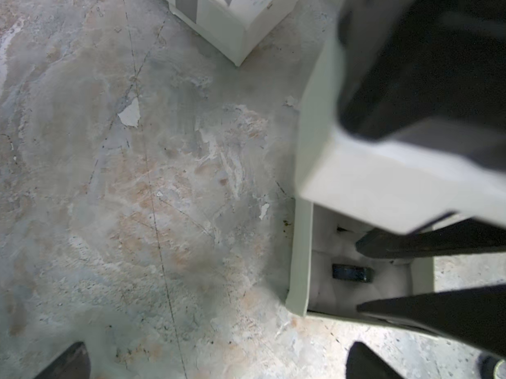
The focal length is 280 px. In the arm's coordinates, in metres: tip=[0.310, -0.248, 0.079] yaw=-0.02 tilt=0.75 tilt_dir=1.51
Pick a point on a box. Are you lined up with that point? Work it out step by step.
Box: pixel (229, 4)
Going straight down, the gripper lands at: (212, 320)
Offset right in the image ≈ 0.009 m
Offset up in the image ≈ 0.182 m
Image right, in the arm's axes = (cos(yaw), sin(yaw)) = (cos(-0.02), sin(-0.02)) = (1.000, -0.020)
Image up, in the arm's axes = (-sin(yaw), cos(yaw)) = (0.020, 1.000)
Move = offset right · image right + offset up · image up = 0.009 · (1.000, -0.020) + 0.182 · (0.020, 1.000) = (0.013, 0.182) m
New position = tip + move = (0.310, -0.248) + (0.013, 0.182) = (0.323, -0.066) m
Length of the move = √(0.013² + 0.182²) = 0.182 m
Lined up (within 0.02 m)? 0.182 ≥ 0.02, so no
